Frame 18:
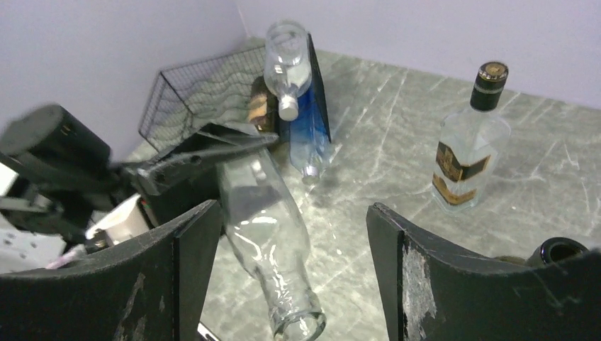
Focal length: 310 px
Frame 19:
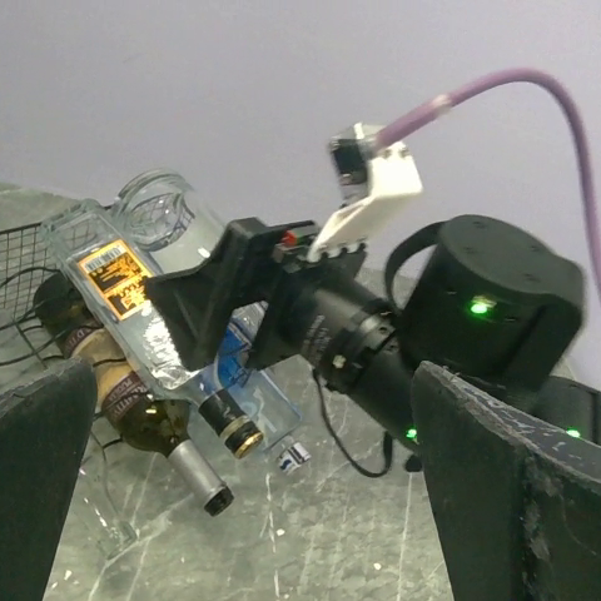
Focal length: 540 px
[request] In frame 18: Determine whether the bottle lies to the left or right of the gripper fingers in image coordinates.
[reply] right
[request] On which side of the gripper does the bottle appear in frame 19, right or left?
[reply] left
